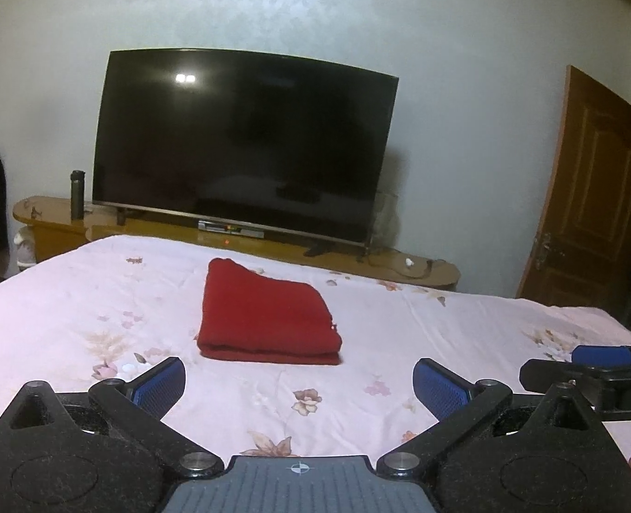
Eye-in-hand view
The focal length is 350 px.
From the camera, how far is the point at (501,343)?
Options: 72.2 centimeters | 44.6 centimeters
-> 72.2 centimeters
Give me the direct distance from the point at (368,430) to the point at (253,96).
Options: 266.4 centimeters | 579.2 centimeters | 122.6 centimeters | 1259.0 centimeters
-> 122.6 centimeters
distance from camera to the point at (111,193)?
Options: 264.7 centimeters | 132.8 centimeters
-> 132.8 centimeters
How far into the scene is the point at (390,192), counting from the camera?
Options: 165.0 centimeters | 77.0 centimeters
-> 165.0 centimeters
For this image, determine the depth of the point at (368,430).
Options: 38.9 centimeters | 22.7 centimeters
-> 38.9 centimeters
please estimate depth for the point at (253,96)
Options: 123.2 centimeters | 243.7 centimeters
-> 123.2 centimeters
For the log: distance between the point at (390,192) and the point at (501,343)?
Options: 106.3 centimeters | 49.7 centimeters
-> 106.3 centimeters
For this image, determine the depth of the point at (264,431).
Options: 35.4 centimeters | 15.6 centimeters | 10.4 centimeters | 23.5 centimeters
-> 35.4 centimeters
